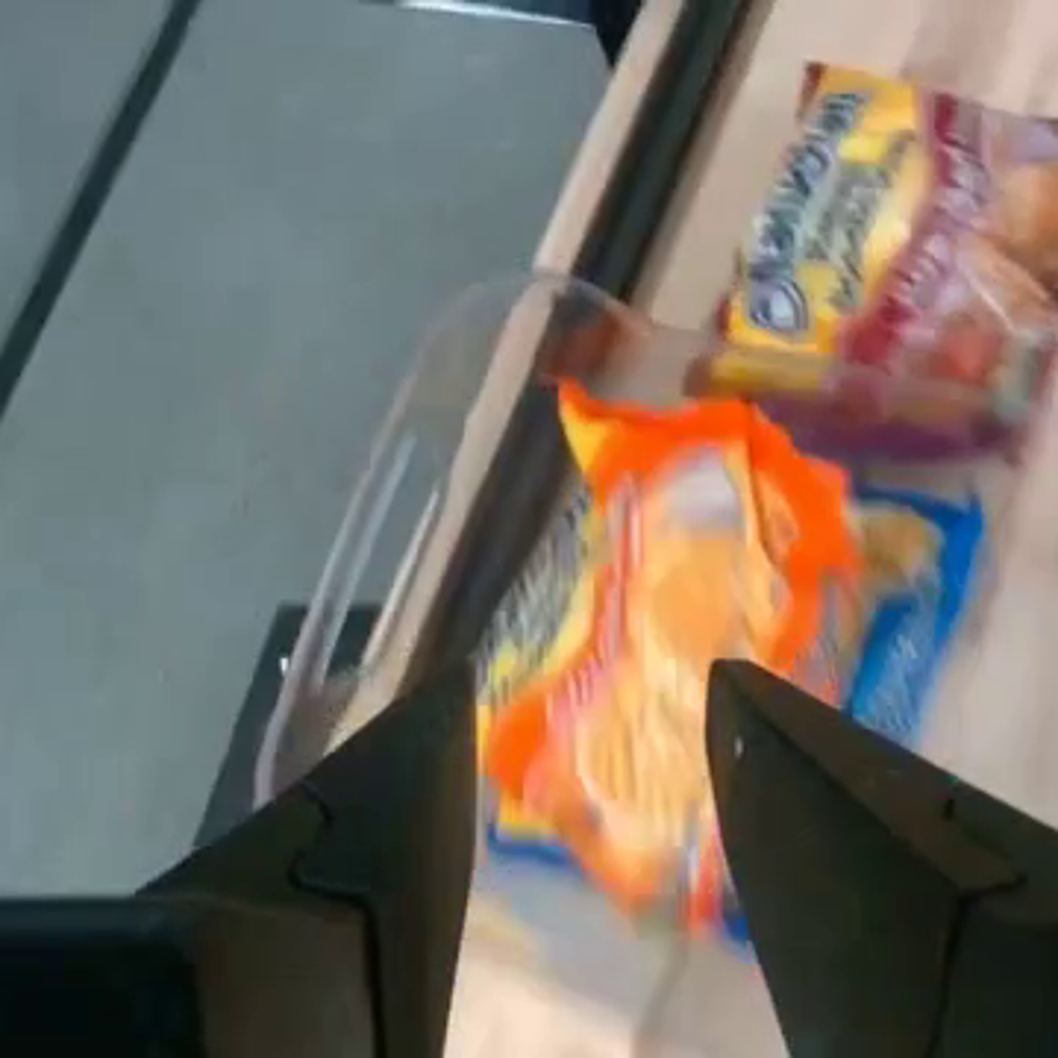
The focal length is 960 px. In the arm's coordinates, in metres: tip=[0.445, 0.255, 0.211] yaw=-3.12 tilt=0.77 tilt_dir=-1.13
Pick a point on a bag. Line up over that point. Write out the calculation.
Bag: at (665, 653)
Where the gripper would land: (806, 810)
Offset right in the image ≈ -0.019 m
Offset up in the image ≈ 0.031 m
Image right, in the arm's axes = (cos(yaw), sin(yaw)) = (cos(-3.12), sin(-3.12)) = (-1.000, -0.022)
Image up, in the arm's axes = (-sin(yaw), cos(yaw)) = (0.022, -1.000)
Move = offset right × image right + offset up × image up = -0.019 × (-1.000, -0.022) + 0.031 × (0.022, -1.000) = (0.020, -0.031) m
Target = tip + move = (0.445, 0.255) + (0.020, -0.031) = (0.465, 0.224) m
Length of the move = √(0.020² + (-0.031)²) = 0.037 m
Lined up before the move (within 0.02 m)? 0.037 ≥ 0.02, so no
